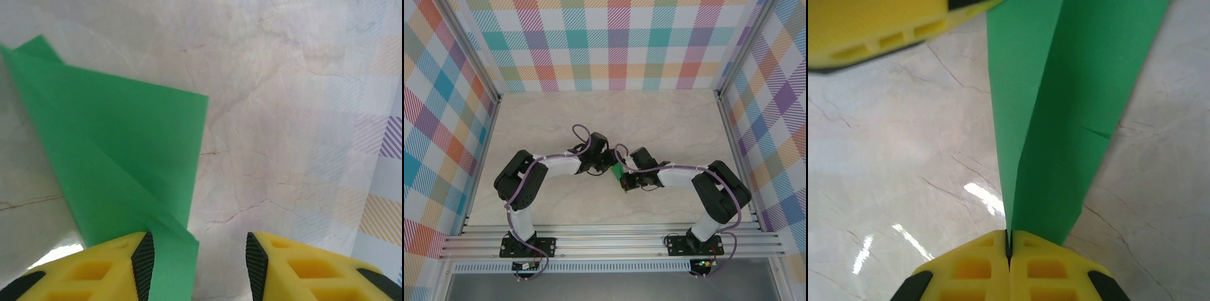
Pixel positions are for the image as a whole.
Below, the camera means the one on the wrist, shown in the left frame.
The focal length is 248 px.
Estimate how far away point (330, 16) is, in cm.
21.0
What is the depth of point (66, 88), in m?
0.083
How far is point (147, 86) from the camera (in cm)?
10.4
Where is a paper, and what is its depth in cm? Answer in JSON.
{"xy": [126, 144], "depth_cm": 10.2}
